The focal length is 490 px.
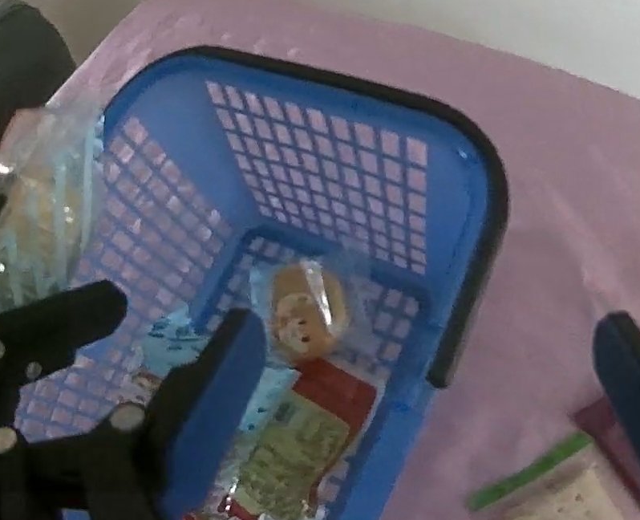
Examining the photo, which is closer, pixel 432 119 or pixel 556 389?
pixel 432 119

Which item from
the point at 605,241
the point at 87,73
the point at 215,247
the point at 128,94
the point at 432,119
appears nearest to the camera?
the point at 432,119

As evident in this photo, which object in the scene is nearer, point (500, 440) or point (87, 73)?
point (500, 440)

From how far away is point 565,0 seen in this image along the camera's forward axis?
0.88 m

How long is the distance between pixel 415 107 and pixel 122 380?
21.6 centimetres

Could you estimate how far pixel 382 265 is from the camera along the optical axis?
0.848ft

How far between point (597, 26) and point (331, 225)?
3.094 feet

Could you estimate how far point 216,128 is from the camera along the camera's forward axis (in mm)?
243

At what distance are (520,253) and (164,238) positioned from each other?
19.4cm

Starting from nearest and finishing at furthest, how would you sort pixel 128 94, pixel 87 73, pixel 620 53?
pixel 128 94
pixel 87 73
pixel 620 53

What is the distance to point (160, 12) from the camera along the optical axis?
0.40 metres

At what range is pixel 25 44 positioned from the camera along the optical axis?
0.57 meters

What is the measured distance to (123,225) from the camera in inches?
9.31

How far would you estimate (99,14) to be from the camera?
124.7 centimetres

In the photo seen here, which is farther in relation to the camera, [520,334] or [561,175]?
[561,175]

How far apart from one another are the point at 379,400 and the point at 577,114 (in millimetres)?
212

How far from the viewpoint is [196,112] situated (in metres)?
0.23

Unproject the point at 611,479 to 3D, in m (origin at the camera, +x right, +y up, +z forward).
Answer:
(0.132, -0.114, 0.190)

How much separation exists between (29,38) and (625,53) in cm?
109.3

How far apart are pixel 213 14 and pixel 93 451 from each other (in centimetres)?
39.5

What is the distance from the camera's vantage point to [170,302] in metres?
0.28

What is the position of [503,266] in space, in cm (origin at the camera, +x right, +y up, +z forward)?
(9.6, -0.5, 24.5)

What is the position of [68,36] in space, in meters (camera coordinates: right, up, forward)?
(-0.807, 0.623, 1.245)
